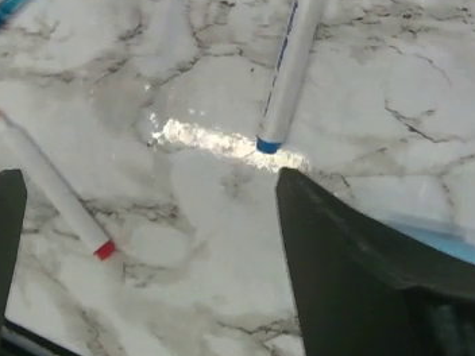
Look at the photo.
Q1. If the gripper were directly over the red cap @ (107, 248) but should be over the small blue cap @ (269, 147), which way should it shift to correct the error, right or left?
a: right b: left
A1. a

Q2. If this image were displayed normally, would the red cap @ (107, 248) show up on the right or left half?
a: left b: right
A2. a

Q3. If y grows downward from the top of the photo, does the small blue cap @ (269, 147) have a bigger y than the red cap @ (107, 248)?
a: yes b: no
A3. b

